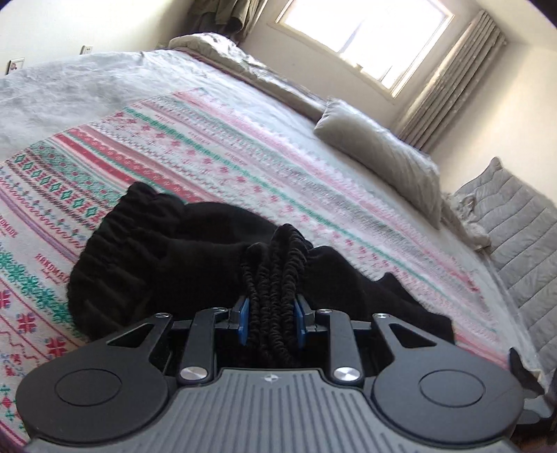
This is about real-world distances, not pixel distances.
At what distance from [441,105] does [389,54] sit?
2.276 feet

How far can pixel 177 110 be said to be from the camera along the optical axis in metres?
0.379

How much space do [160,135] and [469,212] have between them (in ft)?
5.746

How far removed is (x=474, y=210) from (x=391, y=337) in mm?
1846

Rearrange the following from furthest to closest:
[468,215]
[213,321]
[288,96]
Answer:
[468,215], [288,96], [213,321]

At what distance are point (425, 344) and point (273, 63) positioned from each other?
2.530 meters

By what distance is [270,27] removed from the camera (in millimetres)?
1762

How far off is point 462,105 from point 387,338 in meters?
2.824

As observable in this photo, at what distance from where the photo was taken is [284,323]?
0.116 metres

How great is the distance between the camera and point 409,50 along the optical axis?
1733mm

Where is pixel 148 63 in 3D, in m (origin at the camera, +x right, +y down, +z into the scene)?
(-0.315, -0.444, 0.488)

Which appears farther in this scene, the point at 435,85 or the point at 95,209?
the point at 435,85

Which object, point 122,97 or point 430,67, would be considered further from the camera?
point 430,67

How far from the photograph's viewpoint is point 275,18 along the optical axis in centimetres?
170.2

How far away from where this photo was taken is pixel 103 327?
0.111 metres

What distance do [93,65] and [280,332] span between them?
0.585 metres

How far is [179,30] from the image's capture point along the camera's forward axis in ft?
4.735

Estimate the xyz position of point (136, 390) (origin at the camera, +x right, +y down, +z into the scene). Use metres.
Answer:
(-0.033, 0.037, 0.049)

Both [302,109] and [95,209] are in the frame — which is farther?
[302,109]

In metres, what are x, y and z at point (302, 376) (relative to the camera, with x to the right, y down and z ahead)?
(0.008, 0.035, 0.060)

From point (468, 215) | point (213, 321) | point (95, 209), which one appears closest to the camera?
point (213, 321)

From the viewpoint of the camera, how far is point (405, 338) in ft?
0.259

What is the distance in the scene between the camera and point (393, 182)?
873 mm
